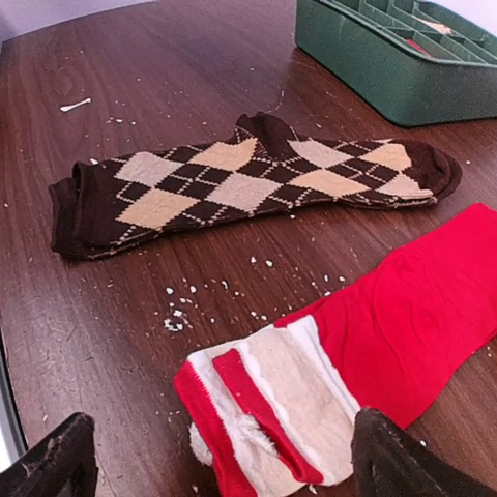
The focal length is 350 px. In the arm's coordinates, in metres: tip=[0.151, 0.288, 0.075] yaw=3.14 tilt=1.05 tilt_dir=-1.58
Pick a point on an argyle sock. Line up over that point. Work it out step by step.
Argyle sock: pixel (117, 204)
Where the gripper would land: (224, 447)
Offset right in the picture ≈ -0.067 m
Offset up in the picture ≈ 0.144 m
Picture right, in the arm's axes = (cos(yaw), sin(yaw)) = (cos(3.14), sin(3.14)) = (-1.000, 0.002)
Picture up, in the arm's axes = (-sin(yaw), cos(yaw)) = (-0.002, -1.000)
Move = offset right × picture right + offset up × picture up = -0.067 × (-1.000, 0.002) + 0.144 × (-0.002, -1.000) = (0.067, -0.144) m
Target = tip + move = (0.151, 0.288) + (0.067, -0.144) = (0.218, 0.144) m
Distance to move = √(0.067² + (-0.144)²) = 0.159 m
Lined up before moving (within 0.02 m)? 0.159 ≥ 0.02, so no
